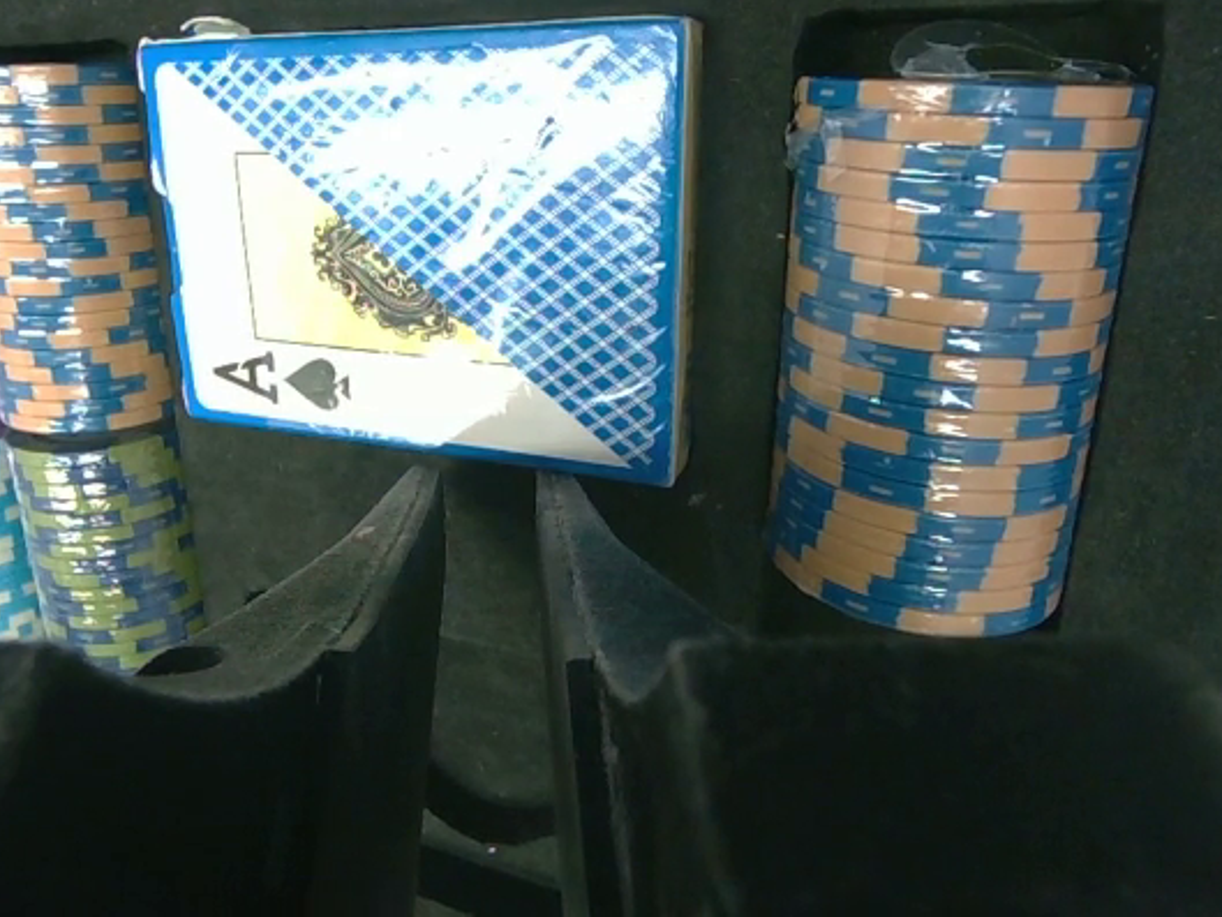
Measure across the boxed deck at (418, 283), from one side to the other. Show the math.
Real size ≈ 6.4 cm
Edge pixels: (418, 31), (418, 449)
Apparent size = 449 - 31 = 418 px
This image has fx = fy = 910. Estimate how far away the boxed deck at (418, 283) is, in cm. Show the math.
Distance = focal length * real size / apparent size = 910 * 6.4 / 418 = 13.9 cm
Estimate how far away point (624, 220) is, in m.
0.123
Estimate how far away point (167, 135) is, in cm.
14.8
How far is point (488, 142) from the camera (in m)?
0.127
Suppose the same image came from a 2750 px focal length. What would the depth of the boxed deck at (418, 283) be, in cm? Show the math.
Distance = focal length * real size / apparent size = 2750 * 6.4 / 418 = 42.1 cm
